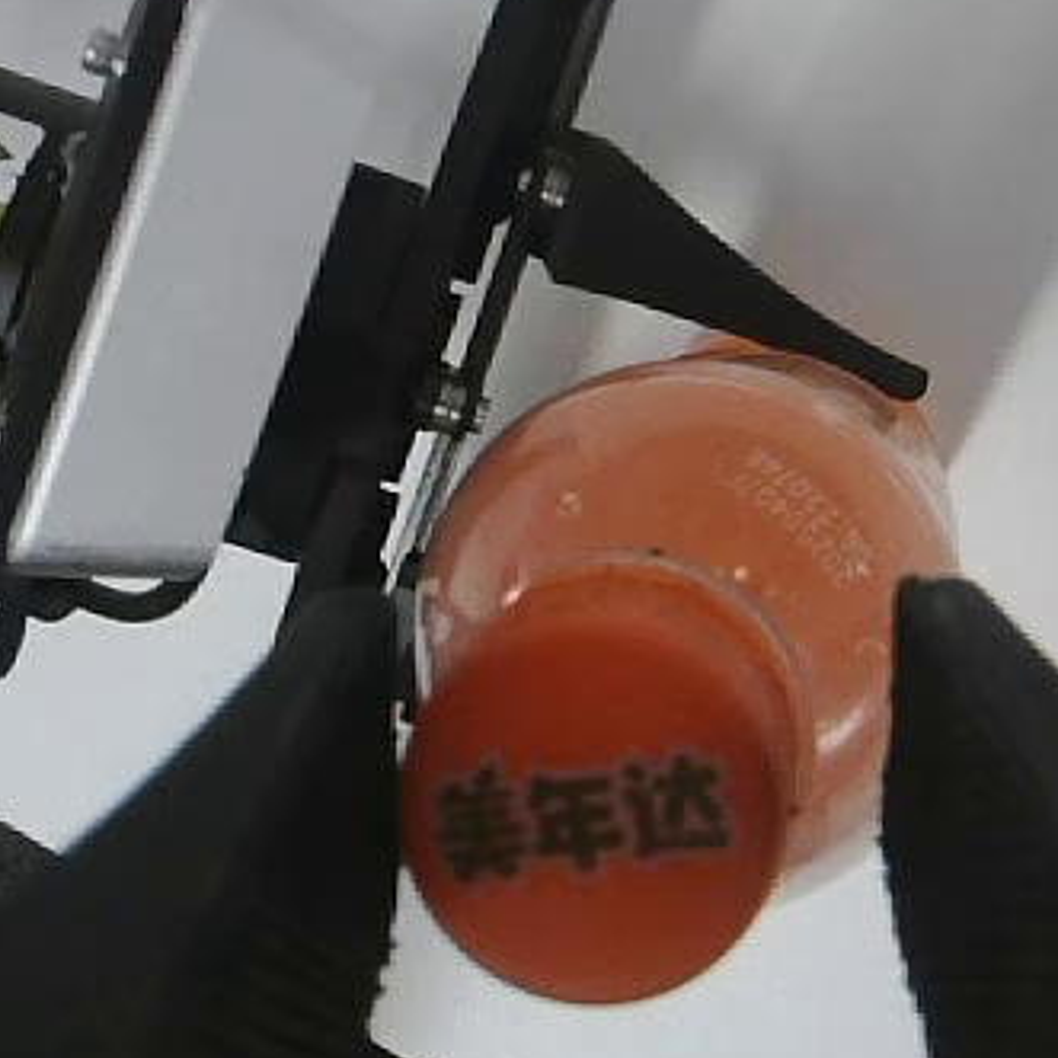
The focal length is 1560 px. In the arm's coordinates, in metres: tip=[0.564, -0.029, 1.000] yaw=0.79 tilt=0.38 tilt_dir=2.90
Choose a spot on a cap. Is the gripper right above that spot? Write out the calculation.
Cap: at (599, 826)
Spot straight below the gripper: (650, 707)
Error right in the image: about -0.002 m
Error up in the image: about -0.006 m
Image right, in the arm's axes = (cos(yaw), sin(yaw)) = (cos(0.79), sin(0.79)) = (0.704, 0.710)
Image up, in the arm's axes = (-sin(yaw), cos(yaw)) = (-0.710, 0.704)
Move = error right * image right + error up * image up = -0.002 * (0.704, 0.710) + (-0.006) * (-0.710, 0.704) = (0.003, -0.006) m
Target = tip + move = (0.564, -0.029) + (0.003, -0.006) = (0.567, -0.035) m
Distance to move = sqrt(0.003^2 + (-0.006)^2) = 0.007 m
Lined up (within 0.02 m)? 0.007 < 0.02, so yes
